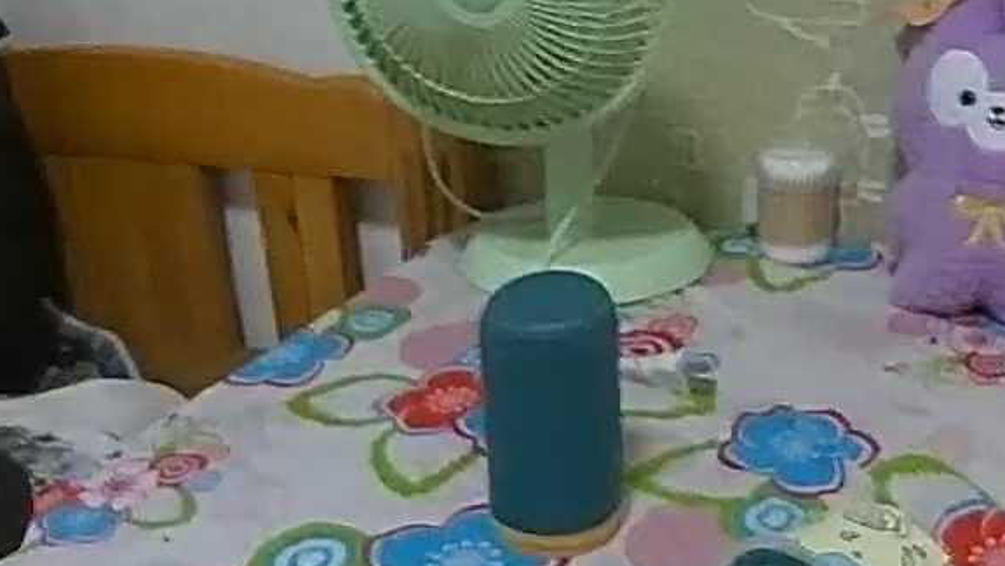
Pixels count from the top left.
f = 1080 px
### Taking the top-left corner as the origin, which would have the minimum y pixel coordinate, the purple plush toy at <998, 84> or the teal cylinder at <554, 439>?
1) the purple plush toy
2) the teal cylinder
1

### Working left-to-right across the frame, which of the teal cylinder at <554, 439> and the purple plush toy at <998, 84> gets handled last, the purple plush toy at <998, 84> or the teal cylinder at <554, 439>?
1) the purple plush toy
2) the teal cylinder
1

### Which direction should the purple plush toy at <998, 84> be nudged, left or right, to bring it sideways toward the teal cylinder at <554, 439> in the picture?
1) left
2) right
1

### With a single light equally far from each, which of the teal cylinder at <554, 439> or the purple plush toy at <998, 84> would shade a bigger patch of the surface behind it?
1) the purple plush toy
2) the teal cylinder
1

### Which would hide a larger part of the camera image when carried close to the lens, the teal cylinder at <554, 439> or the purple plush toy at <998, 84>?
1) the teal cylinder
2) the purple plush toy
2

